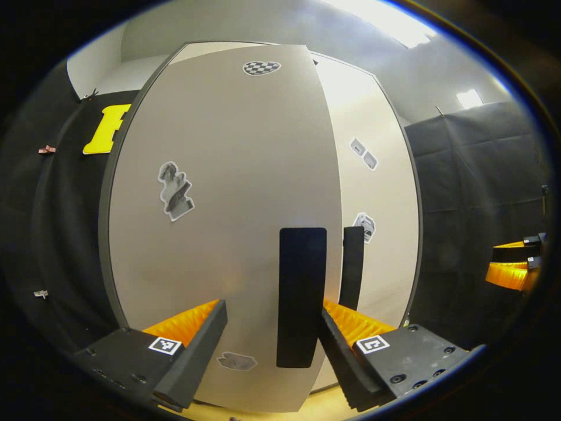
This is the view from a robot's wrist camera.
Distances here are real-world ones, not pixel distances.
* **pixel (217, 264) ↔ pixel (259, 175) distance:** 92 millimeters
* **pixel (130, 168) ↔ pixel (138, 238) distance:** 86 millimeters
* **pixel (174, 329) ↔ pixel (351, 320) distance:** 110 millimeters
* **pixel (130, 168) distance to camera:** 147 millimeters
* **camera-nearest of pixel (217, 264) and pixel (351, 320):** pixel (351, 320)
